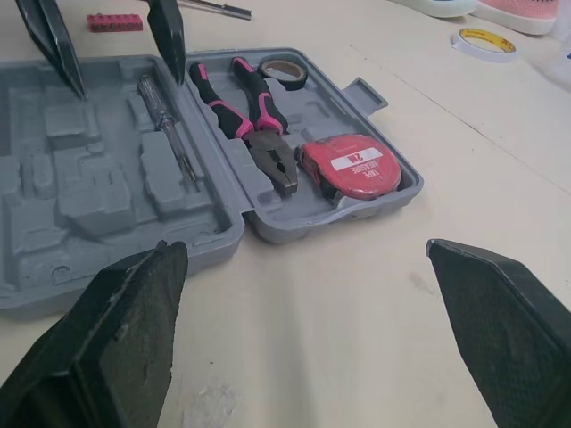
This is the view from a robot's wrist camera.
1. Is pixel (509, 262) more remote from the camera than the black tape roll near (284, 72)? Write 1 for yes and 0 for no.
0
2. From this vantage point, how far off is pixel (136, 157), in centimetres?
22.6 cm
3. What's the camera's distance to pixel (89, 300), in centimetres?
6.3 cm
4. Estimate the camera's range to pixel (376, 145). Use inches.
9.9 in
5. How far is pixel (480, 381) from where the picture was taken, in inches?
3.0 in
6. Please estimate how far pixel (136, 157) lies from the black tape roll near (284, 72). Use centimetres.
16.8 cm
